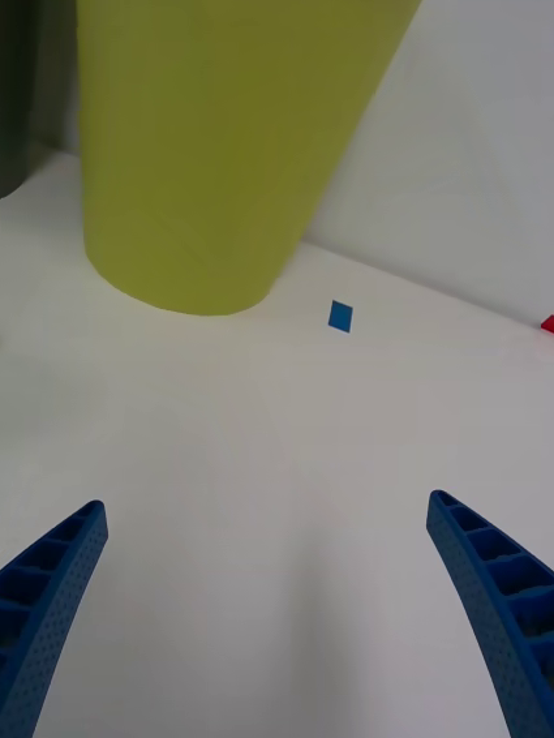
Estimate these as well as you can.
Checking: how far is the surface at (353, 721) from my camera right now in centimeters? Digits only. 22.1
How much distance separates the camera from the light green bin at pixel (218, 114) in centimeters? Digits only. 26.3
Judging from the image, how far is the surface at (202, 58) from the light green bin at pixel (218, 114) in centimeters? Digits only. 2.8
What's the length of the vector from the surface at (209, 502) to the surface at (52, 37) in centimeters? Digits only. 39.5
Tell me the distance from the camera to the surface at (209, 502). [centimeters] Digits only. 27.1
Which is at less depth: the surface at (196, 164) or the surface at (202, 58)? surface at (202, 58)
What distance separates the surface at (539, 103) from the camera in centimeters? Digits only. 39.8
